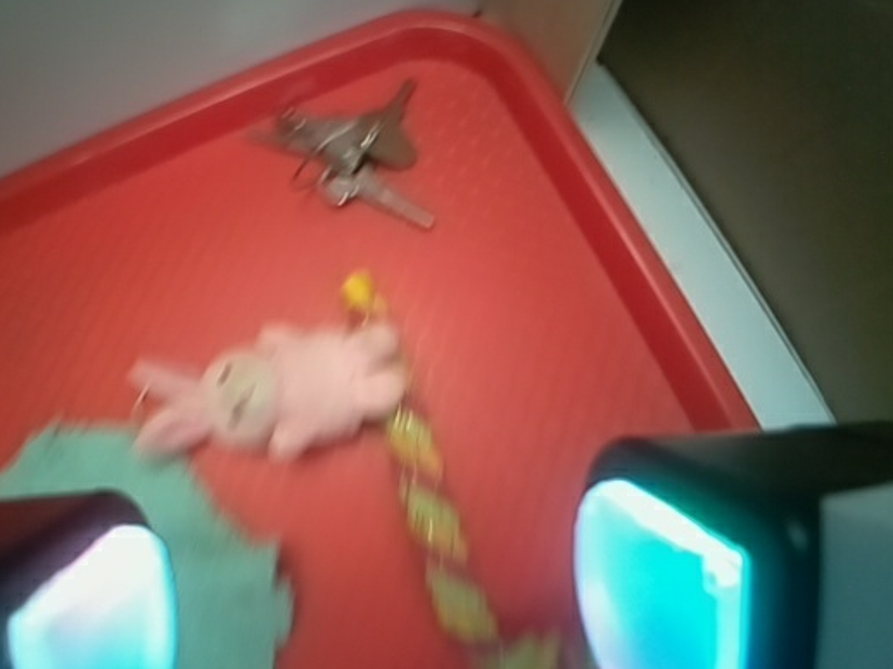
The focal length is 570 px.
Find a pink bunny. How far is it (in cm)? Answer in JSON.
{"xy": [292, 393], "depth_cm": 20.4}
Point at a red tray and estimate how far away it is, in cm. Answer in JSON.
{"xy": [158, 239], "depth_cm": 26.0}
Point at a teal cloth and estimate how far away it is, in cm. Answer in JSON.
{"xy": [235, 609], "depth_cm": 20.9}
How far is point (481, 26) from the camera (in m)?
0.268
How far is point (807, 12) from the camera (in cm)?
17.4
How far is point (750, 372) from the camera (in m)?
0.237
